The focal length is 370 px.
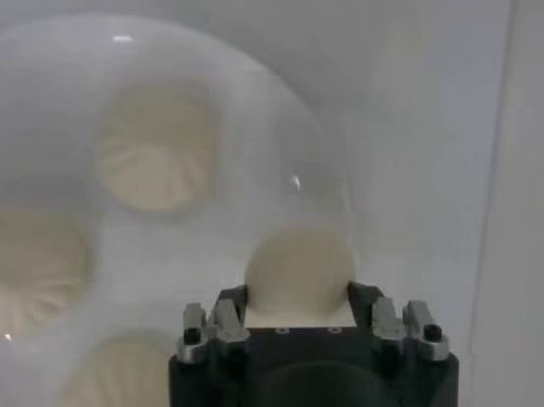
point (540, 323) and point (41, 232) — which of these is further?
point (540, 323)

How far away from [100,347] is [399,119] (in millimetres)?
306

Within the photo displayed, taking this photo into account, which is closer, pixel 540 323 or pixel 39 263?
pixel 39 263

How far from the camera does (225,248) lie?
28.0 centimetres

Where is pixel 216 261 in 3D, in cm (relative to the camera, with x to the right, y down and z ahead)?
(-4.2, 4.4, 27.8)

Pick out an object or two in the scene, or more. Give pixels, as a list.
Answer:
- held baozi [299, 271]

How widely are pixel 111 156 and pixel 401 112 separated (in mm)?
248

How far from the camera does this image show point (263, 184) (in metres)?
0.284

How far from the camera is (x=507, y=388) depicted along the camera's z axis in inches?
14.70

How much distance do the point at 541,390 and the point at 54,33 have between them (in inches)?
21.93

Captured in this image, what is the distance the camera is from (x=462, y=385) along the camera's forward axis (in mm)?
368

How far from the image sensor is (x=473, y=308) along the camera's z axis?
37.5 cm

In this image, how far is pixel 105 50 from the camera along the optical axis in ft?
0.764

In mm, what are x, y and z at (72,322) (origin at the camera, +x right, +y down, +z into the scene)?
(-135, 81, 248)

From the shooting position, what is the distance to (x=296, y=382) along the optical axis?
12.9 centimetres

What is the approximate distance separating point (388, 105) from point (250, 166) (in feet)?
0.472

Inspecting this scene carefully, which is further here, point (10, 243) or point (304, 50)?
point (304, 50)

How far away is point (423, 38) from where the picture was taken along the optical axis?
33.8 cm
